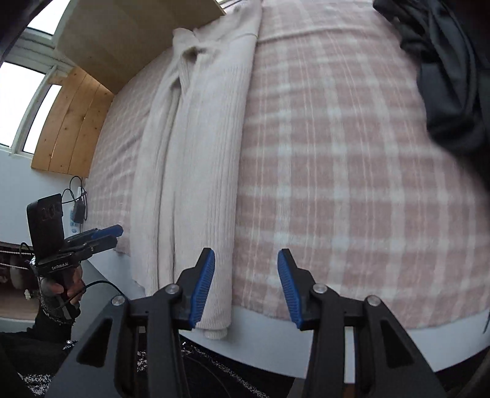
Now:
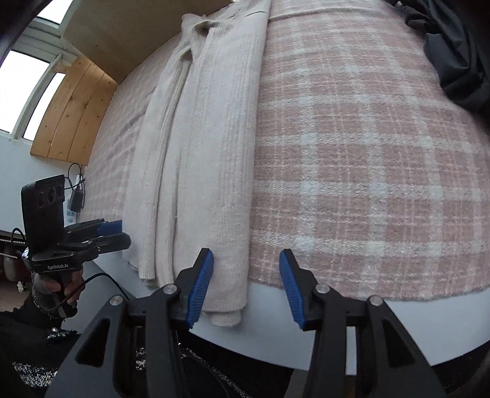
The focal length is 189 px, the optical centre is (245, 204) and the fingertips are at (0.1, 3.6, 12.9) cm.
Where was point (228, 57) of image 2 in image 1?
[216, 88]
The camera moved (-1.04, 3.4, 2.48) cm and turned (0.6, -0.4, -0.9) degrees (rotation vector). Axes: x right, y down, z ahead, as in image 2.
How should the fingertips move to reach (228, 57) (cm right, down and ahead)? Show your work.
Match in image 1: (216, 88)
Lens distortion: too large to triangulate
Depth by eye ≈ 14.1 cm
Right of the camera ≈ -1.6 cm
Down from the camera ≈ -14.2 cm
From the fingertips = (right, down, depth) - fingertips = (-1.6, -14.2, 14.1) - (0.1, 3.6, 12.9) = (-1.7, -17.8, 1.2) cm
Between the fingers? no
